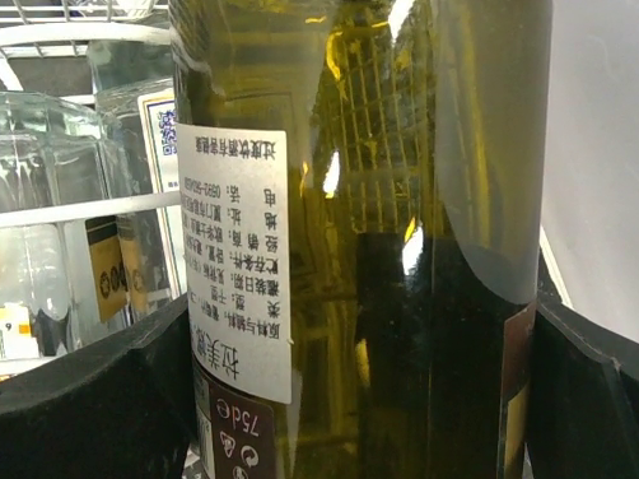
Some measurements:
### To have a horizontal scan of the image reach the bottle @ (x=360, y=19) only after the yellow label @ (x=106, y=280), should it begin at the left or right edge?
left

### If a robot sorting these two by position mixed up its rule and ordered them right-to-left instead of left-to-right, which comes first, the yellow label @ (x=106, y=280) or the bottle @ (x=360, y=19)?
the bottle

